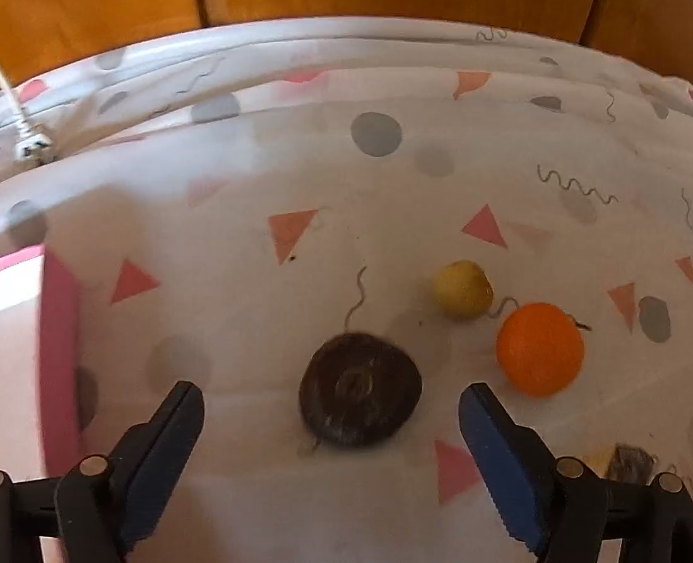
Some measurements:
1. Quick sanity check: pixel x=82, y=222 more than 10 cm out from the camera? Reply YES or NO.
YES
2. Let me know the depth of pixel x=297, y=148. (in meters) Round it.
0.21 m
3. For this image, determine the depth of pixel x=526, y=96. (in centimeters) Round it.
23 cm
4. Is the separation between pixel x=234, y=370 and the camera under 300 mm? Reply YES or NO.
YES
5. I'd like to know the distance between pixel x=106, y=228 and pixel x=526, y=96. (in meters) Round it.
0.28 m
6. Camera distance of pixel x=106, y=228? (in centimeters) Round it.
18 cm
